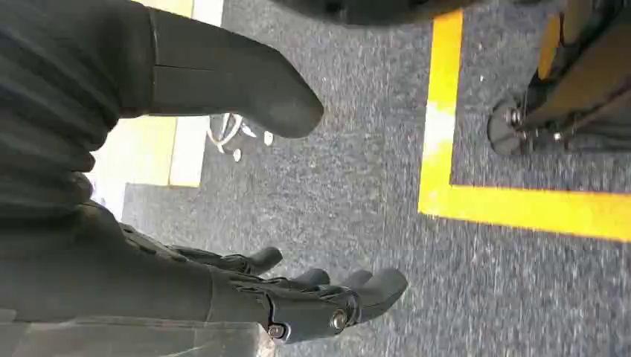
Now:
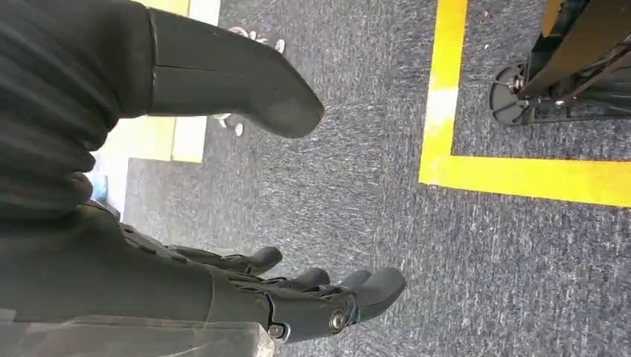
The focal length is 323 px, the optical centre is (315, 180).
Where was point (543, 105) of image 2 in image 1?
[541, 137]
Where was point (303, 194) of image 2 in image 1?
[302, 221]
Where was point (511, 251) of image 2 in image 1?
[514, 284]
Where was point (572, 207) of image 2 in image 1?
[575, 240]
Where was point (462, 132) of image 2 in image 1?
[460, 161]
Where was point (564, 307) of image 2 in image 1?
[572, 345]
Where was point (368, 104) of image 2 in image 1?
[366, 132]
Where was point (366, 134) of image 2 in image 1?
[364, 163]
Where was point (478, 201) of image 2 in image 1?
[479, 232]
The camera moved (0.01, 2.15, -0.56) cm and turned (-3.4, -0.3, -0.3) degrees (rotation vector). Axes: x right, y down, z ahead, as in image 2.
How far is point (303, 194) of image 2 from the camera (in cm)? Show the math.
Same point in image 1: (302, 221)
Lens distortion: small
Without the rotation = (302, 221) rotated by (3.4, 0.3, 0.3) degrees = (304, 202)
Disparity in y = 202 − 194 = 8 px, too small to triangulate
Estimated depth ≈ 87.2 cm
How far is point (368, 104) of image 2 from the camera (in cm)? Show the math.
Same point in image 1: (366, 132)
Lens distortion: small
Without the rotation = (366, 132) rotated by (3.4, 0.3, 0.3) degrees = (369, 112)
Disparity in y = 112 − 104 = 8 px, too small to triangulate
Estimated depth ≈ 72.7 cm
